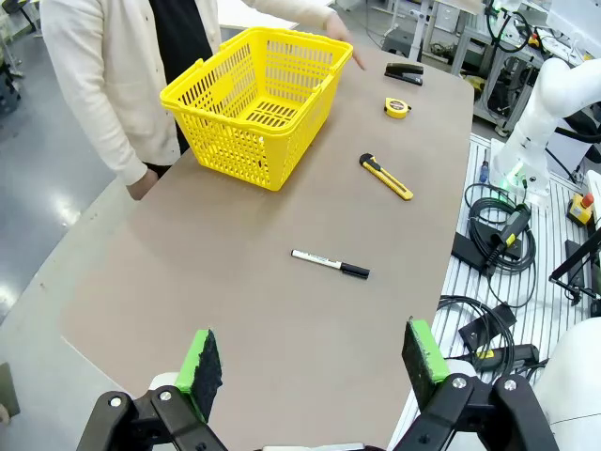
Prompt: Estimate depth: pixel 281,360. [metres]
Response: 0.483

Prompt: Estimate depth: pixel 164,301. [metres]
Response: 0.526

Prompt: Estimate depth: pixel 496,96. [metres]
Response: 2.134

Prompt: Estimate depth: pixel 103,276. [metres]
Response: 0.542

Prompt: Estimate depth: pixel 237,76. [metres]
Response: 0.709

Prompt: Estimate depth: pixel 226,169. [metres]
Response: 0.654

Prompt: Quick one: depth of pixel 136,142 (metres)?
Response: 0.753

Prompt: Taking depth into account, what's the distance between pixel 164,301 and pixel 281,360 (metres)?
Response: 0.215

